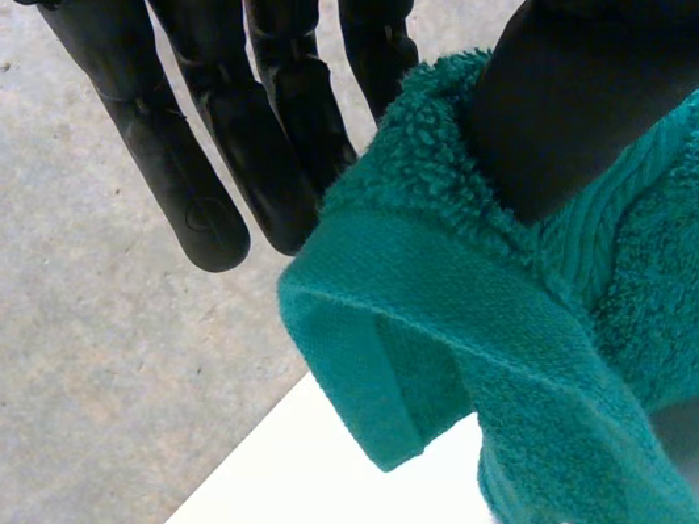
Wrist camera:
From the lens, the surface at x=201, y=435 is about 24 in away.
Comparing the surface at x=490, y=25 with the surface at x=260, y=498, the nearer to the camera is the surface at x=260, y=498.
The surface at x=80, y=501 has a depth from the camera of 22 in.
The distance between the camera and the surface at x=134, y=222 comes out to 24 in.
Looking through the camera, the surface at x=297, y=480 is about 18 in away.
